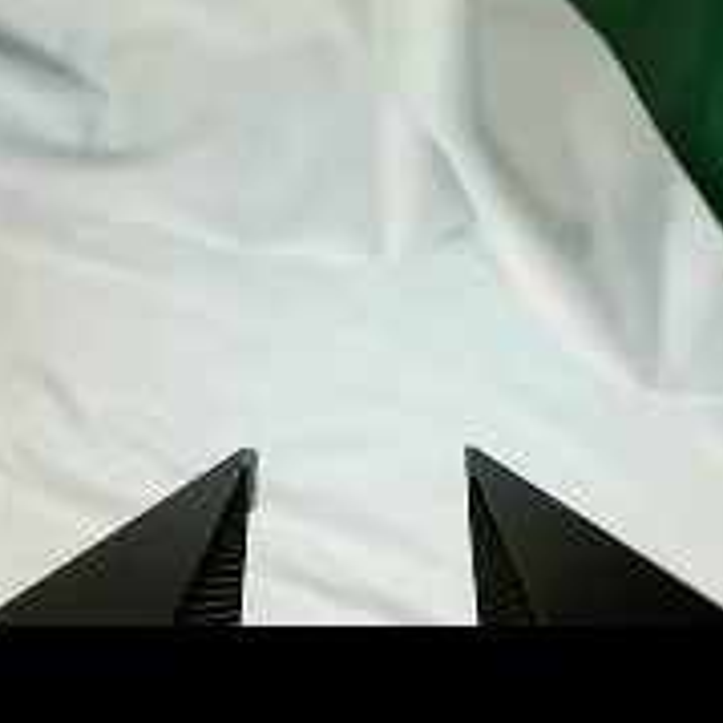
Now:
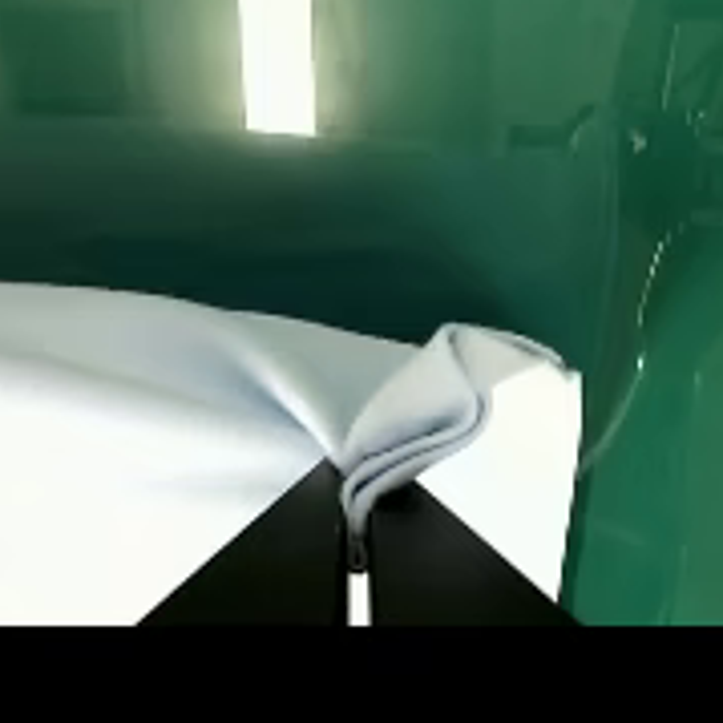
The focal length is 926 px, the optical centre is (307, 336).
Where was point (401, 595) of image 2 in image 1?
on the gripper
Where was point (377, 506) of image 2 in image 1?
on the gripper
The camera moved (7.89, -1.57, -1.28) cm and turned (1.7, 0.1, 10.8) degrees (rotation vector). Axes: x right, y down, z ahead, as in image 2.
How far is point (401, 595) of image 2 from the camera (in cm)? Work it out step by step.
In image 1: it moves with the camera, so can't triangulate
Estimated depth: about 11.3 cm
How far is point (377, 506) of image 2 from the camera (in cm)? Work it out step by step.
In image 1: it moves with the camera, so can't triangulate
Estimated depth: about 14.0 cm
